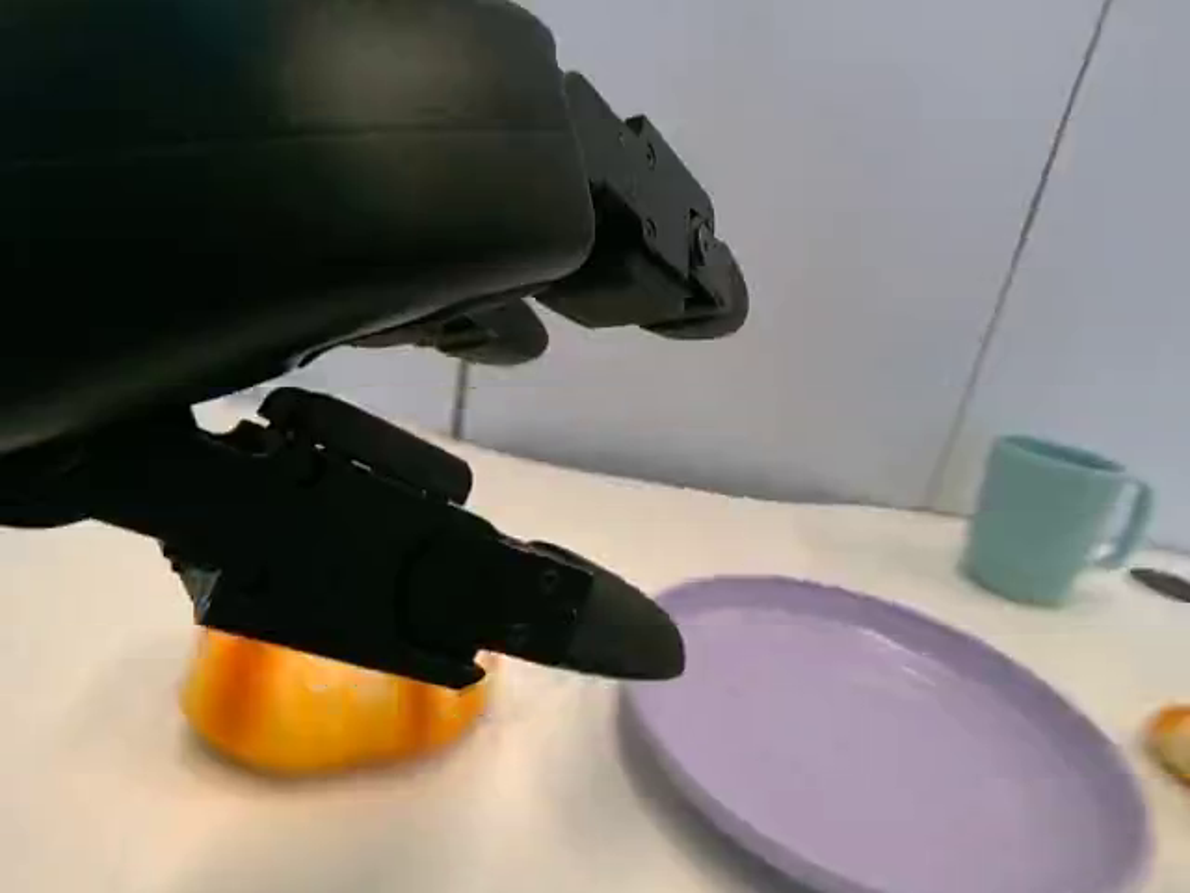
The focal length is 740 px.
Width-wise, the teal mug at (x=1042, y=519) comes in at 112mm.
The image puts the teal mug at (x=1042, y=519) at a depth of 451mm.
The lilac plate at (x=893, y=745) lies at roughly 298mm from the camera.
